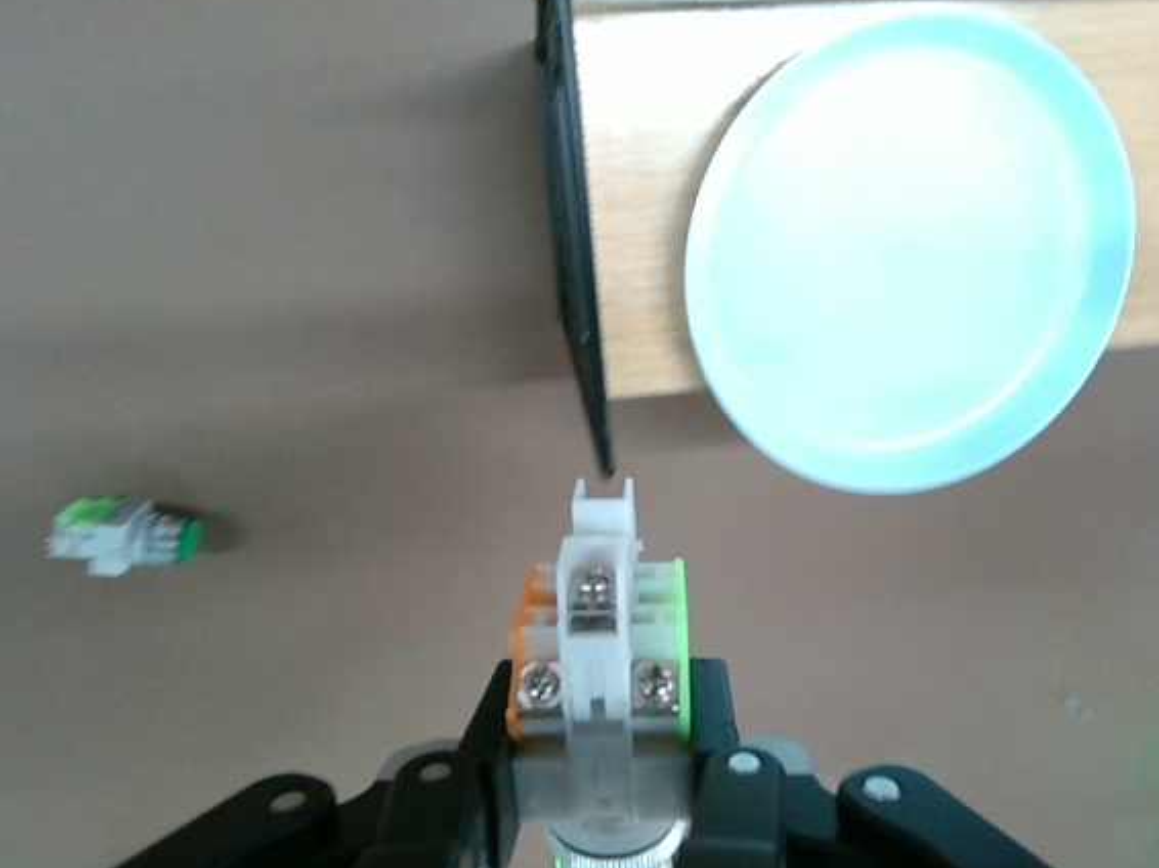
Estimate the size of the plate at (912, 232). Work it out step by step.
Physical size ~ 18.2 cm
Edge pixels: (909, 15), (909, 490)
Size in pixels = 490 - 15 = 475 px
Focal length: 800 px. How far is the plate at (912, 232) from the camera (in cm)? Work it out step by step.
Distance from the camera = focal length * physical size / size in pixels = 800 * 18.2 / 475 = 30.7 cm
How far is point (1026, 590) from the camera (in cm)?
58.7
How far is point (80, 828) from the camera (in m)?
0.521
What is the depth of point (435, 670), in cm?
52.8
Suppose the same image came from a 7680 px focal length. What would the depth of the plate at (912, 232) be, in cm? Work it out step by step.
Distance from the camera = focal length * physical size / size in pixels = 7680 * 18.2 / 475 = 294.3 cm
